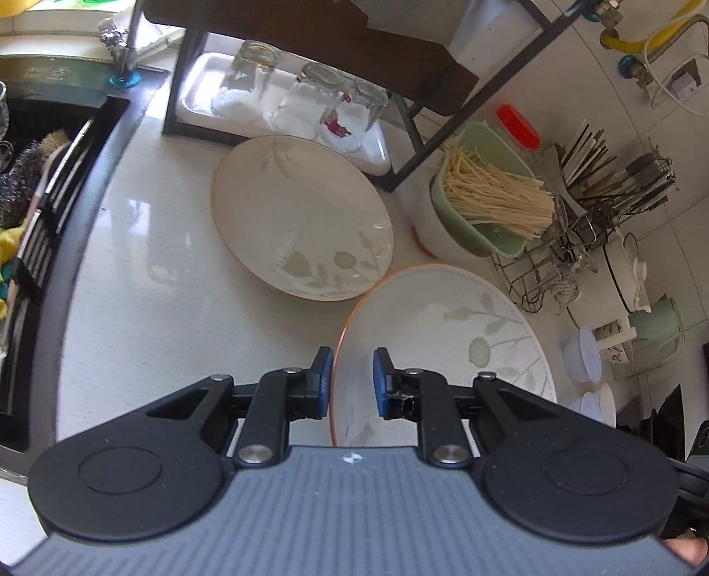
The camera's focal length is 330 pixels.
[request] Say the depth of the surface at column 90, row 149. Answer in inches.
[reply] 9.0 inches.
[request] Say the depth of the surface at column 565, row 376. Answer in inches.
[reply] 19.7 inches.
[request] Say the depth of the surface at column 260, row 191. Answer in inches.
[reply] 12.1 inches.
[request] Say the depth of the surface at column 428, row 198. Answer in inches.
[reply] 13.8 inches.
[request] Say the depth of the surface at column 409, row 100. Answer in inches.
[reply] 16.4 inches.
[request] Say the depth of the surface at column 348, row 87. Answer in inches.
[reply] 13.5 inches.
